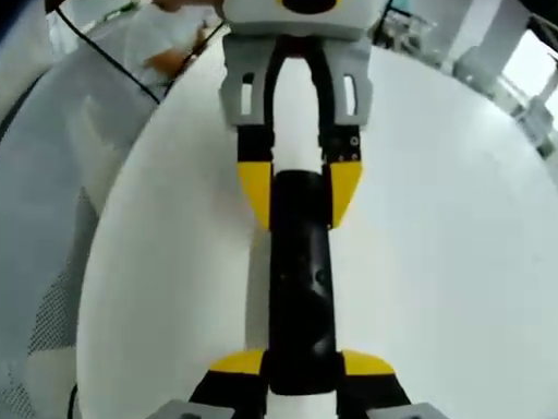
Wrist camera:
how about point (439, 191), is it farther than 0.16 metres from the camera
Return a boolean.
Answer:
True
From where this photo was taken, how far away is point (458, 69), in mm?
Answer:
I'd say 1332 millimetres.
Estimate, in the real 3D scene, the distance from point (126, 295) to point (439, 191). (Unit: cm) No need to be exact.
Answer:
Roughly 37 centimetres in a straight line.
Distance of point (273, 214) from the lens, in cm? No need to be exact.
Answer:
Roughly 17 centimetres.
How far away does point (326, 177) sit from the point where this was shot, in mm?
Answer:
I'd say 156 millimetres.
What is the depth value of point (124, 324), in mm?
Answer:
Roughly 149 millimetres from the viewpoint.
